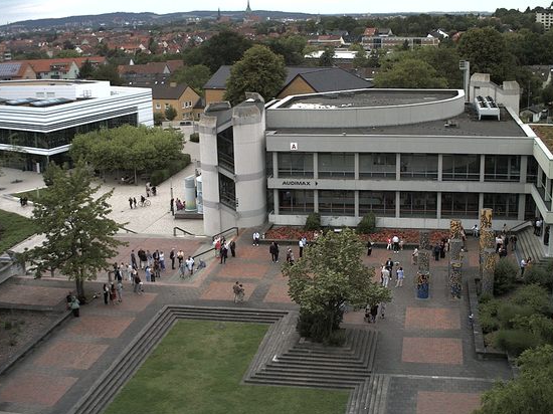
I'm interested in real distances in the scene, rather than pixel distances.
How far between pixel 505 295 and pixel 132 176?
128 feet

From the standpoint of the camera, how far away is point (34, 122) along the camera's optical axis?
6865 cm

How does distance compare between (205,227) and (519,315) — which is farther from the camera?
(205,227)

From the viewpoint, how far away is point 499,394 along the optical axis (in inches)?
600

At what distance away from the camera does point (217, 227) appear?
4545 cm

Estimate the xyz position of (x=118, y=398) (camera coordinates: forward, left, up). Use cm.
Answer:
(2572, 568, -687)

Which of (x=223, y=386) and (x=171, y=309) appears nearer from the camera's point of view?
(x=223, y=386)

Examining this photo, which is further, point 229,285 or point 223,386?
point 229,285

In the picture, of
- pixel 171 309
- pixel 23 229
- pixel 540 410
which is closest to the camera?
pixel 540 410

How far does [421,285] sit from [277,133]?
15.9m

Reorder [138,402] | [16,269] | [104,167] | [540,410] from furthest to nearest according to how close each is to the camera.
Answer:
1. [104,167]
2. [16,269]
3. [138,402]
4. [540,410]

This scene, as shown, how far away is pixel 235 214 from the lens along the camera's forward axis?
146ft

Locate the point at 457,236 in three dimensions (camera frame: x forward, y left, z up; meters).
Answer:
(35.57, -8.89, -1.45)

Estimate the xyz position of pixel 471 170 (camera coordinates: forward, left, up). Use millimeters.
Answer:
(42367, -11337, 2139)

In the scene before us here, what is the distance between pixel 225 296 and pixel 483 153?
1766cm

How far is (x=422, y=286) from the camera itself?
33043 mm

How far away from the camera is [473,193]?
140 feet

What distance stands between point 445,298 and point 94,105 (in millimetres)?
51641

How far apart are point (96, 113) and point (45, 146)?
25.7 feet

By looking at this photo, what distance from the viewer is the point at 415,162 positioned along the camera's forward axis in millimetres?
43041

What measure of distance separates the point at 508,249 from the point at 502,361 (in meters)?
13.5

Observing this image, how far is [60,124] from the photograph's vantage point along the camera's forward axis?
229 ft

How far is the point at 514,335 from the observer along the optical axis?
2665 cm
